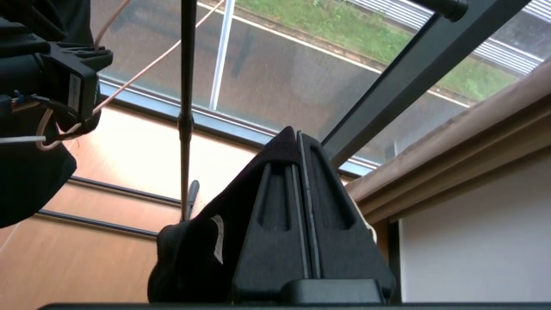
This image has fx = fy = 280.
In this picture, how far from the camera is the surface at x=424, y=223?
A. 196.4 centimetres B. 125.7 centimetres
B. 125.7 centimetres
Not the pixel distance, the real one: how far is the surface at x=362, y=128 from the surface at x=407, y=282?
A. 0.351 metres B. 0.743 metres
B. 0.743 metres
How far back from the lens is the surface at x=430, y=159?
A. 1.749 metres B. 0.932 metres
B. 0.932 metres
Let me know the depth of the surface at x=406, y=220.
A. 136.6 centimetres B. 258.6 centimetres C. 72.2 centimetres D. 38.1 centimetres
A. 136.6 centimetres
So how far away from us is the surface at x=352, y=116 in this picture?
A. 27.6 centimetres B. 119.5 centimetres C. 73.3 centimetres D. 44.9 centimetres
B. 119.5 centimetres
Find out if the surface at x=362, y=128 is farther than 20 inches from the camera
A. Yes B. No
A. Yes
